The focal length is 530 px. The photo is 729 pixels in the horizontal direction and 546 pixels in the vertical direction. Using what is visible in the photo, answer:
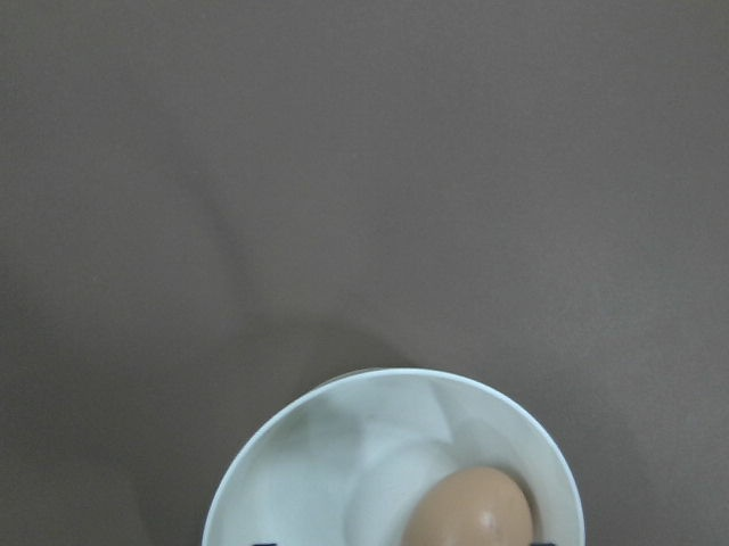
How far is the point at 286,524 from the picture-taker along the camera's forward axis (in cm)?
19.1

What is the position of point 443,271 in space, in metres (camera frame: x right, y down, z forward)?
(0.031, -0.002, 0.206)

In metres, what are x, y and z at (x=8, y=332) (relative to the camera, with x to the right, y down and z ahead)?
(-0.128, 0.020, 0.189)

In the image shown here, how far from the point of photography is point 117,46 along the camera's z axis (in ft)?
0.611

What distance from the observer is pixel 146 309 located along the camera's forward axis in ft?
0.636

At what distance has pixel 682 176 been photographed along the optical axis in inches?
8.44

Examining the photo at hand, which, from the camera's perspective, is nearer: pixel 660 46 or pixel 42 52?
pixel 42 52

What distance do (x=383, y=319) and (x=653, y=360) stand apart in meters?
0.115

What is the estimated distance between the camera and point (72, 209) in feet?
0.618

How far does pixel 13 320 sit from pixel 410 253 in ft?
0.479

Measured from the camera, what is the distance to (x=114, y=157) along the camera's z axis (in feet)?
0.619

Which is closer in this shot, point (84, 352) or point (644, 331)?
point (84, 352)

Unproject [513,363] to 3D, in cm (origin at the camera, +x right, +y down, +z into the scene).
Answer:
(5.9, 3.5, 21.2)

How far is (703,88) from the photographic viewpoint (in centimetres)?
21.3

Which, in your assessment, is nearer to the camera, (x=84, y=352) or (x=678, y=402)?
(x=84, y=352)

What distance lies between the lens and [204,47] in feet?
0.622

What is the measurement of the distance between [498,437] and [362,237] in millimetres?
87

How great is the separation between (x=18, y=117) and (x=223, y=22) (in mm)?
79

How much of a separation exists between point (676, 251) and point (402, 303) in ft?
0.378

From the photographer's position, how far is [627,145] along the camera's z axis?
21.1 cm

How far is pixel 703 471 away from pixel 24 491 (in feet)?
0.891
